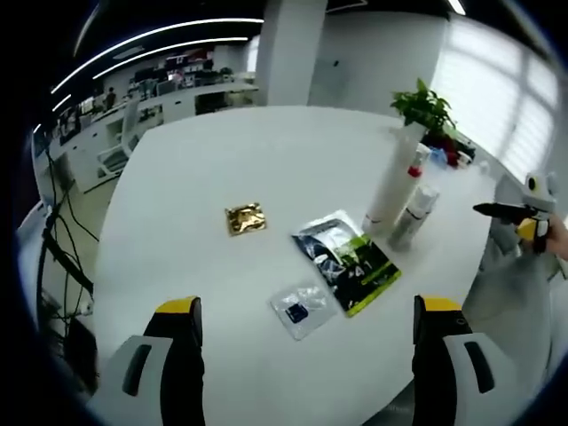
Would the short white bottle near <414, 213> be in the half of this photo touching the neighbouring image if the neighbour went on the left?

no

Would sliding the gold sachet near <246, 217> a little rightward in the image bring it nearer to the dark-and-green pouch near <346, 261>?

yes

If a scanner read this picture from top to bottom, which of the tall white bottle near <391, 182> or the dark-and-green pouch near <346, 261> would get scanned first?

the tall white bottle

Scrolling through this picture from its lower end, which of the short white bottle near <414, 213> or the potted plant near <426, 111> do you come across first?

the short white bottle

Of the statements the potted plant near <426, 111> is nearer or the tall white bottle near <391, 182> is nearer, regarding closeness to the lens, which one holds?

the tall white bottle is nearer

